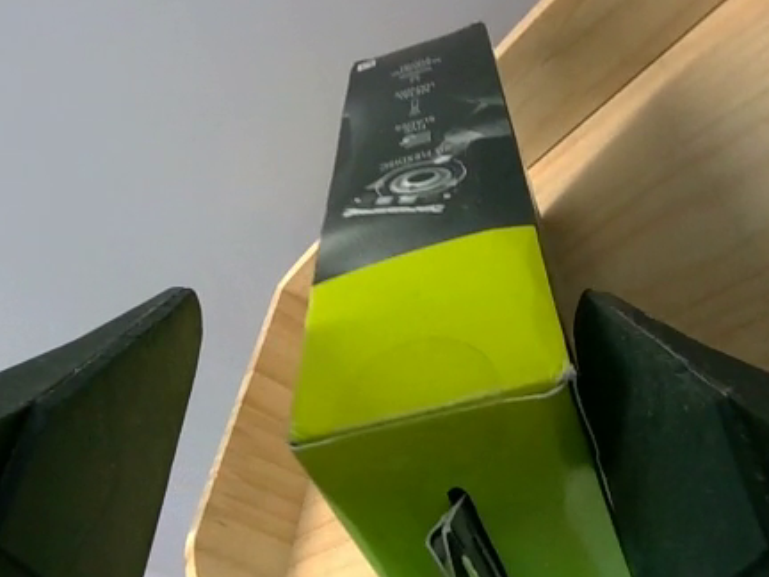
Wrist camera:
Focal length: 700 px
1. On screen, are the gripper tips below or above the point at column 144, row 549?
The gripper tips appear above the point at column 144, row 549 in the photo.
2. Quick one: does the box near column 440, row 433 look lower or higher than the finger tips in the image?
In the image, the box near column 440, row 433 appears lower than the finger tips.
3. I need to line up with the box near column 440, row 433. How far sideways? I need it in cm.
Around 1.1cm right.
